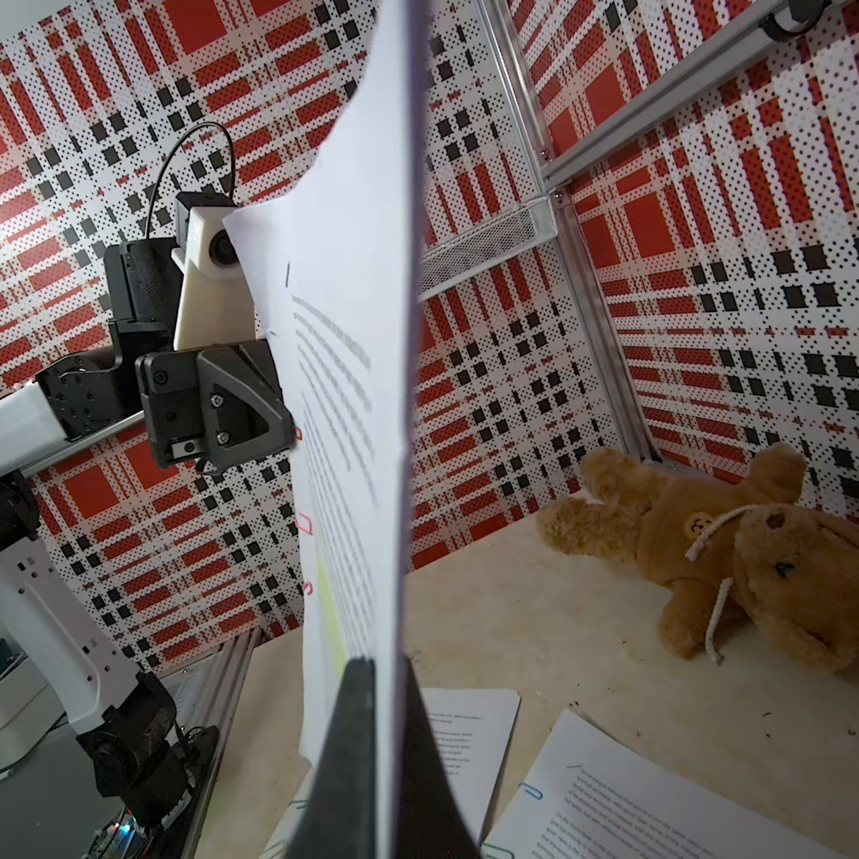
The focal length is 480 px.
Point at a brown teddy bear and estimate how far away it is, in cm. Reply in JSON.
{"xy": [825, 588], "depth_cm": 36.8}
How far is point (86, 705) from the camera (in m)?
0.495
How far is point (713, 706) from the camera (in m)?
0.401
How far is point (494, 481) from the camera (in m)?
0.848
